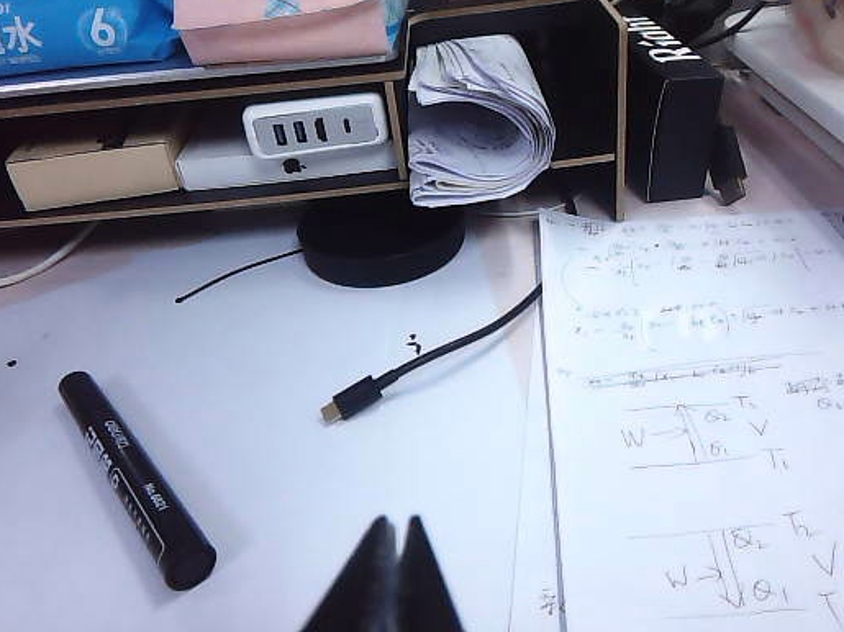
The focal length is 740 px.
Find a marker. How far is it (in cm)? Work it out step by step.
Position in the image: (186, 557)
Edges: (113, 490), (154, 467)
Apparent span = sqrt((154 - 113)^2 + (490 - 467)^2) = 47 px
Real span ≈ 1.7 cm
Depth = focal length * real span / apparent span = 740 * 1.7 / 47 = 26.8 cm
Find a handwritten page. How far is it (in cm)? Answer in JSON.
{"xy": [767, 379], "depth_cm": 32.3}
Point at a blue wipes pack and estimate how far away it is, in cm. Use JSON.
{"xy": [79, 9], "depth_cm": 38.7}
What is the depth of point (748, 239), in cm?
42.1
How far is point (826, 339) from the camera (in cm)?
34.1
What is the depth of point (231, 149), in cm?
43.9
